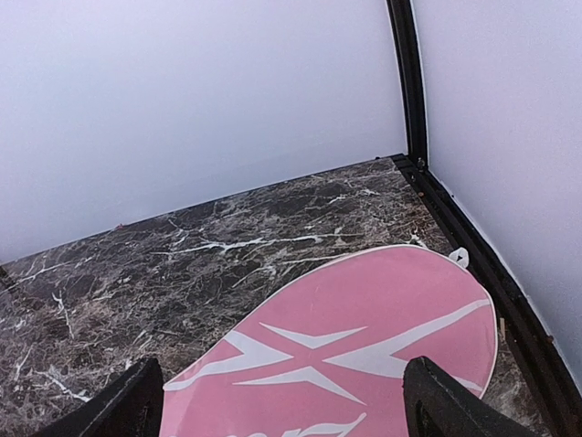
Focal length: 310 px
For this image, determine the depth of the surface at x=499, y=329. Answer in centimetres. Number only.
23.1
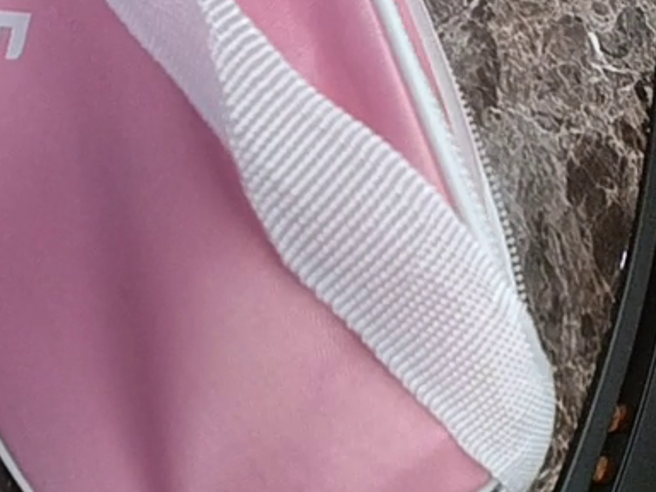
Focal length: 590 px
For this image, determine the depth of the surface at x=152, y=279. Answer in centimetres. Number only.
8.9
